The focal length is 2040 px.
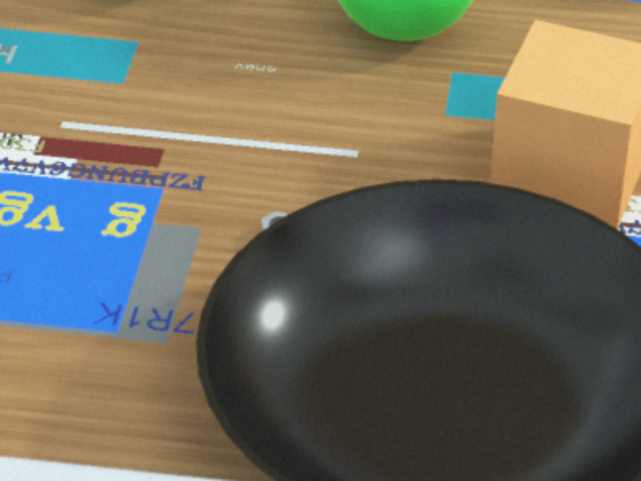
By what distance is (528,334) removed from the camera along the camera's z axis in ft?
2.367

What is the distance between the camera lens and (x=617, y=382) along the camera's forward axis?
2.282 ft

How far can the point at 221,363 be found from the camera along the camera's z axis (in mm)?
681

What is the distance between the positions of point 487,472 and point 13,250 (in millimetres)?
203

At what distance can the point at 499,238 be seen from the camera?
2.422 ft

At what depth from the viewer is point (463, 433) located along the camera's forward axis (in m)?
0.685

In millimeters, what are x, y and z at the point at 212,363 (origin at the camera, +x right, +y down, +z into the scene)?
(-35, 40, 674)

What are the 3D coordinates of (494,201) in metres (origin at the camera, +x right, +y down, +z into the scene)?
(0.063, -0.014, 0.739)

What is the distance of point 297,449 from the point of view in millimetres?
672

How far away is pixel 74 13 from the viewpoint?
873mm

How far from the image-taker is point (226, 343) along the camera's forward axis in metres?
0.689

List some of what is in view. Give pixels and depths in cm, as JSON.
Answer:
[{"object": "bowl", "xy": [451, 350], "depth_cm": 71.5}, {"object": "cube", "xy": [576, 117], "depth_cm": 74.3}]
